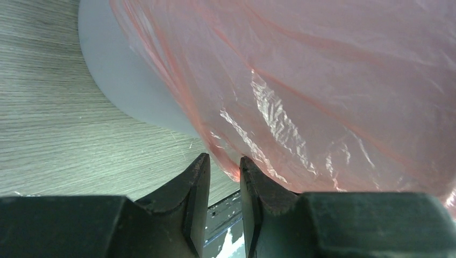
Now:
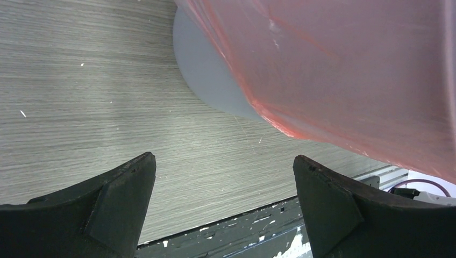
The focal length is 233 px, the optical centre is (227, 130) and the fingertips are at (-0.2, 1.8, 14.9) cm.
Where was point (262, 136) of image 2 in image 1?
[193, 141]
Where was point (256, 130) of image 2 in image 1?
[186, 135]
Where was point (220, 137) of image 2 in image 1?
[147, 145]
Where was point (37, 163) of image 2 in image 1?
out of view
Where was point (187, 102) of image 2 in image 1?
[104, 106]
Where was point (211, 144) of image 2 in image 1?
[136, 155]
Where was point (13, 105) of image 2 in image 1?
out of view
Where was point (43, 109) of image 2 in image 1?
out of view
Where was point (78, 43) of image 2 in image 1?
out of view
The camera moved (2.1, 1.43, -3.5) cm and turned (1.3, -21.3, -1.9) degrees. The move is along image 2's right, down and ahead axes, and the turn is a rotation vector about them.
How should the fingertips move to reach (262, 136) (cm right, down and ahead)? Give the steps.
Match in image 1: (193, 141)
Lens distortion: small
Without the rotation = (193, 141) rotated by (-1.3, 21.3, 1.9) degrees = (280, 147)
Disparity in x = 280 - 262 = 18 px
Pixels from centre = 280 - 227 = 53 px
Depth = (focal length · move right - pixels from centre · move ahead) / disparity = (233 · 2.1 - 53 · (-3.5)) / 18 = (489.3 - (-185.5)) / 18 = 674.8 / 18 = 37.5 cm
Right of the camera = (x - centre x) · depth / focal length = (262 - 227) · 37.5 / 233 = 5.6 cm
Down from the camera = (y - centre y) · depth / focal length = (136 - 130) · 37.5 / 233 = 1.0 cm
From the fingertips = (right, down, depth) - fingertips = (5.6, 1.0, 37.5) - (-0.2, 1.8, 14.9) = (5.8, -0.8, 22.6) cm
If I closed now, would that point be between the fingertips? no
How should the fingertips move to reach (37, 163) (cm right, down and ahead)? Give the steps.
Match in image 1: out of view, so can't triangulate
Depth by eye ≈ 22.5 cm
Right of the camera ≈ -18.7 cm
Down from the camera ≈ 3.2 cm
From the fingertips = (right, down, depth) - fingertips = (-18.7, 3.2, 22.5) - (-0.2, 1.8, 14.9) = (-18.5, 1.4, 7.6) cm
If I closed now, would that point be between the fingertips? no
